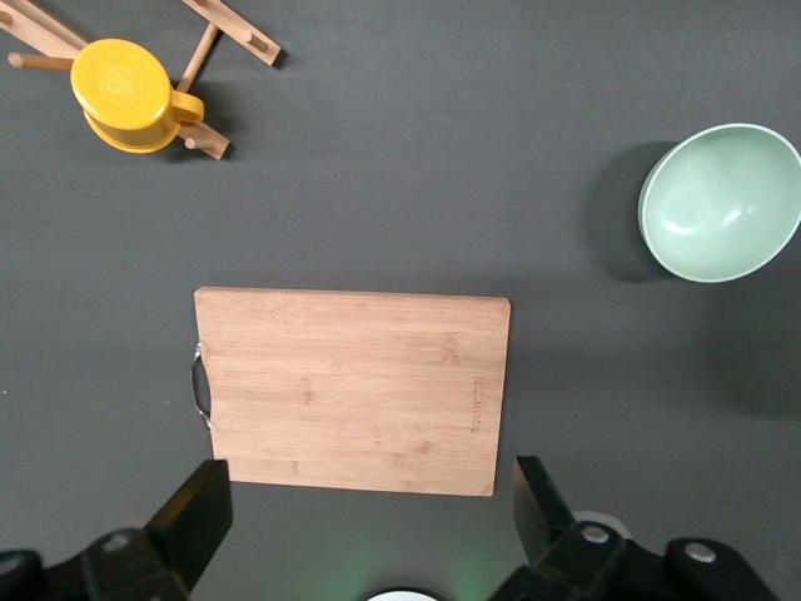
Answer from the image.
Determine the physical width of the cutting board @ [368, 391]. It's about 12.7 inches across.
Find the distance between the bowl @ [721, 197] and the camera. I'd estimate 17.7 inches.
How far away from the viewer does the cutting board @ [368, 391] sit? Its depth is about 20.9 inches.
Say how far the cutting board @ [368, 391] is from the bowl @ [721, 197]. About 15.6 inches.
